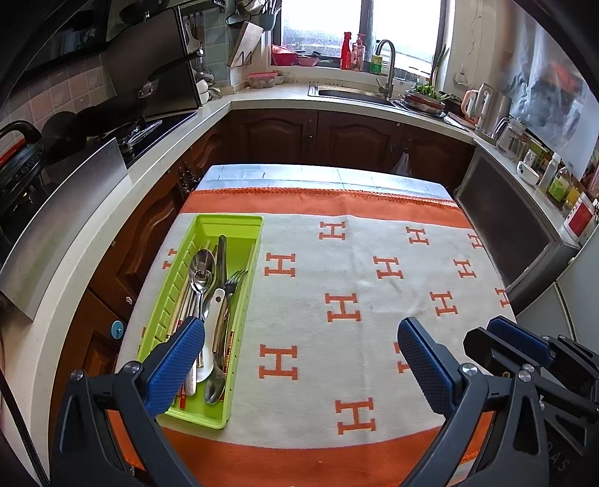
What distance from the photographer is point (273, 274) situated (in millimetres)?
339

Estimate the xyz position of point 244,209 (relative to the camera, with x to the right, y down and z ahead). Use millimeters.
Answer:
(-104, -86, 432)

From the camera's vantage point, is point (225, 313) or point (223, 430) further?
point (225, 313)

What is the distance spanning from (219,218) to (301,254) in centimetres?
14.6

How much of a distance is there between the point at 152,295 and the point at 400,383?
0.372 m

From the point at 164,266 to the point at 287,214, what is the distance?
0.240 meters

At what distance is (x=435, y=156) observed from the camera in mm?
834

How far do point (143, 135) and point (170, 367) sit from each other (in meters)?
0.723

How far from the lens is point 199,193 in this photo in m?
0.467

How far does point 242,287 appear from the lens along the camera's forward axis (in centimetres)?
31.6

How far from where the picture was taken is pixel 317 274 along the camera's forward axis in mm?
342

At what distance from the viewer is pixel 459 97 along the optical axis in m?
0.915

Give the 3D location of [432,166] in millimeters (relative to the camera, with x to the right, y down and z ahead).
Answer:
(619, -402, 873)

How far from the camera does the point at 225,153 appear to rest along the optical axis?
0.831m

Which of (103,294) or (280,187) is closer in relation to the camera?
(103,294)

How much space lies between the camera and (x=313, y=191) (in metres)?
0.475

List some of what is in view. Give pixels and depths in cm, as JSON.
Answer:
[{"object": "pale L-shaped counter", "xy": [262, 94], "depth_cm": 80.7}, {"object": "orange-and-white H-patterned cloth", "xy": [356, 270], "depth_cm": 35.0}, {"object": "white-handled utensil", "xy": [213, 311], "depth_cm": 26.8}, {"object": "fork", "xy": [234, 279], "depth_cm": 30.5}, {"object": "stove", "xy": [150, 127], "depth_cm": 53.3}, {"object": "sink", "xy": [356, 92], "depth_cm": 101.3}]

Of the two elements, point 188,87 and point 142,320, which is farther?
point 188,87
